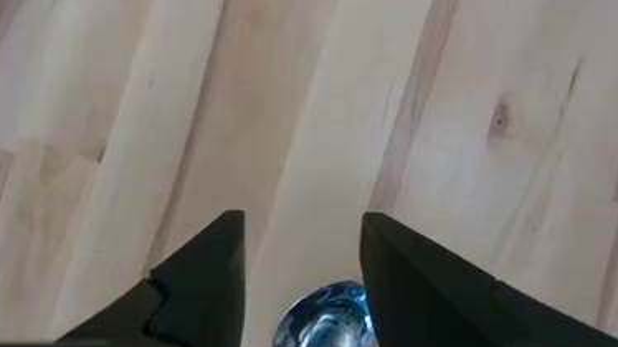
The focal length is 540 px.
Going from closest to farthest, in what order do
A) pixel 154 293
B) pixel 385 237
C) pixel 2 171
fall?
pixel 154 293 → pixel 385 237 → pixel 2 171

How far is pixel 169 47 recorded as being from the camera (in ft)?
0.866

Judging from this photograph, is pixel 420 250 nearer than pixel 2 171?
Yes

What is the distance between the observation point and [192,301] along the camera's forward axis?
0.068 m

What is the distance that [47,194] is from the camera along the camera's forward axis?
10.30 inches

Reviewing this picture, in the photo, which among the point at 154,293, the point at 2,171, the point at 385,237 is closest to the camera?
the point at 154,293

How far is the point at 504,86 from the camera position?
0.885ft

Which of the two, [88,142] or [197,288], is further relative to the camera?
[88,142]

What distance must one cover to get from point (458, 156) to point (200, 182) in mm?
127

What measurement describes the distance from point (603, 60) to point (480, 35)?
0.060 metres

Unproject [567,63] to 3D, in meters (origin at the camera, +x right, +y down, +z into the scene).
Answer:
(0.125, -0.054, 0.271)

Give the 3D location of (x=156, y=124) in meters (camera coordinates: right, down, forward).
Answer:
(-0.078, -0.025, 0.264)

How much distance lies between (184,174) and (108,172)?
0.039 metres

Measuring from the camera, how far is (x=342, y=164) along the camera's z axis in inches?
10.50

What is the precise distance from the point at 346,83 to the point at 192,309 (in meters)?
0.214

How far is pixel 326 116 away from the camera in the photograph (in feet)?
0.875

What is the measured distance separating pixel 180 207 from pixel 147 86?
0.063 m

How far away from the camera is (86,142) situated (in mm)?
263

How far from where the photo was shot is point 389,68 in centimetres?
26.8

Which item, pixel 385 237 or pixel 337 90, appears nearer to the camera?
pixel 385 237

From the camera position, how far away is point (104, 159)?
0.862 ft

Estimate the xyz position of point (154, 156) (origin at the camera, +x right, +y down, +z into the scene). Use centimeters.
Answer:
(-7.8, -0.9, 26.4)

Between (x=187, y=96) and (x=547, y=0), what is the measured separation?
0.607 ft
